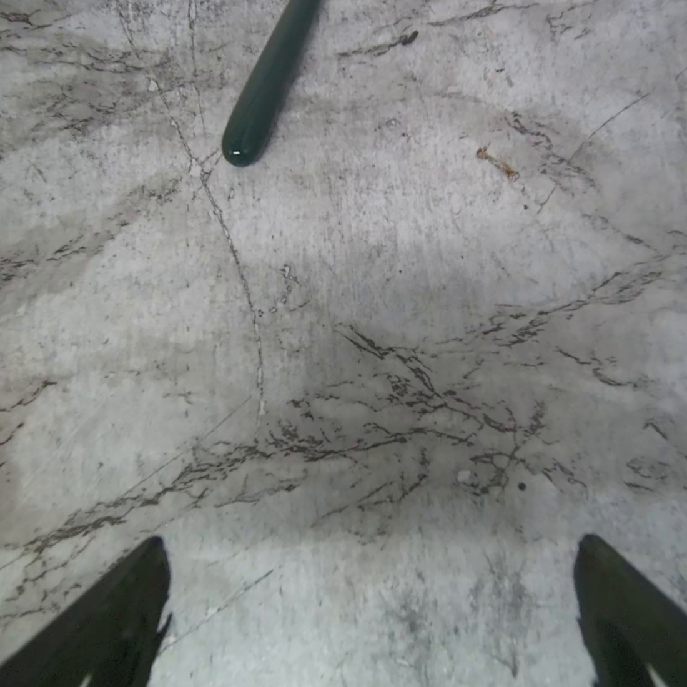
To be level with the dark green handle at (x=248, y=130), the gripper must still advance 11.3 cm.
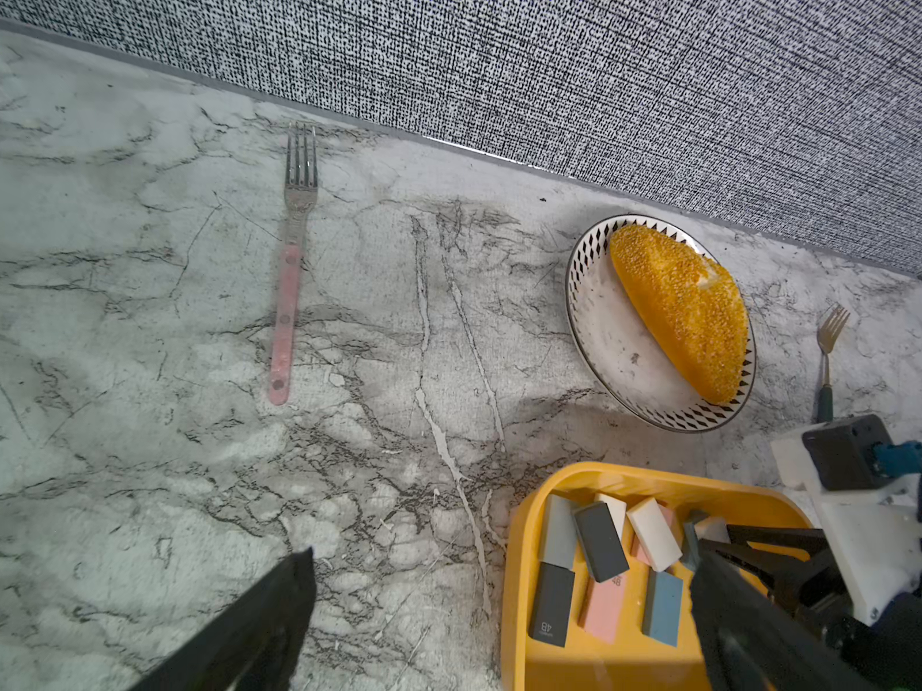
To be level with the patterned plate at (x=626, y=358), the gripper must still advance 25.1 cm.
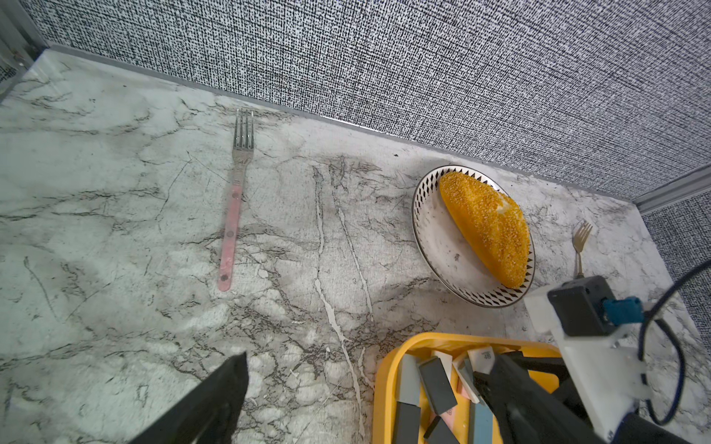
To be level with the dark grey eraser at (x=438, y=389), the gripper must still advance 9.3 cm.
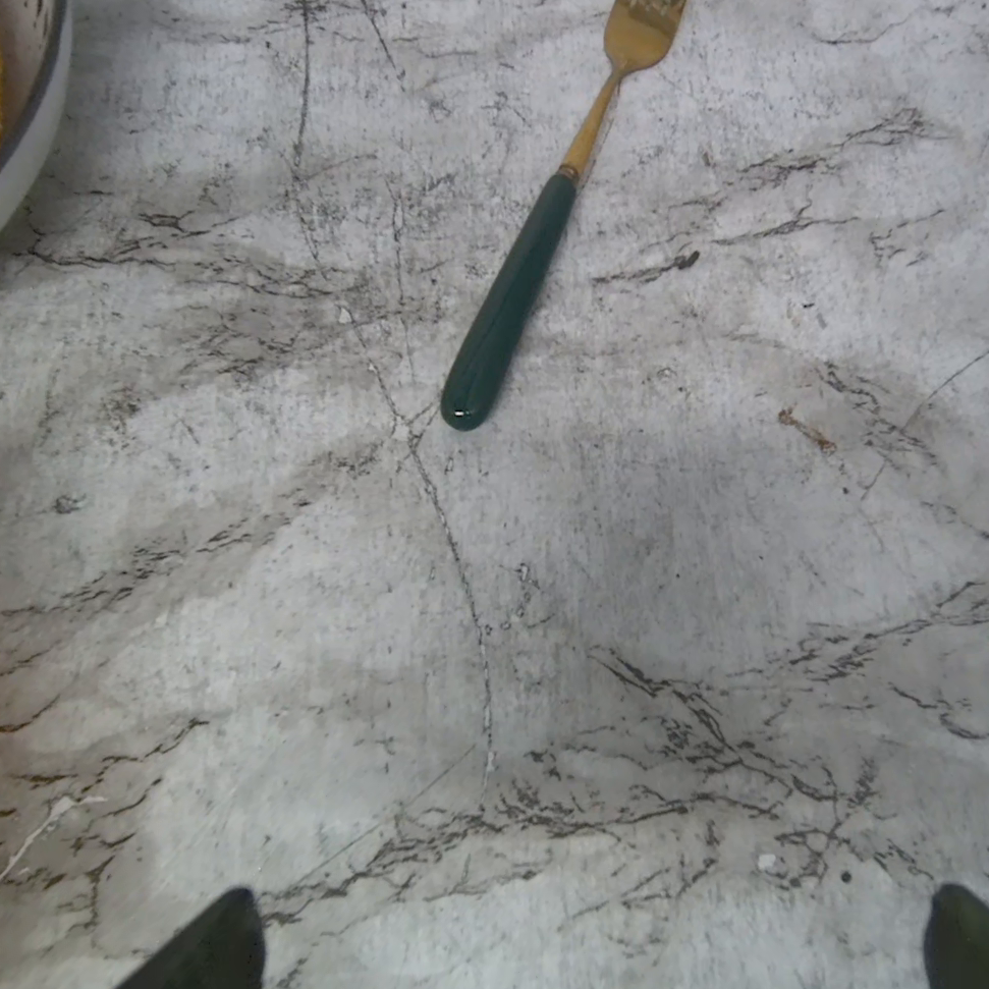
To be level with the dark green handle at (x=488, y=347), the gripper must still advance 14.2 cm.
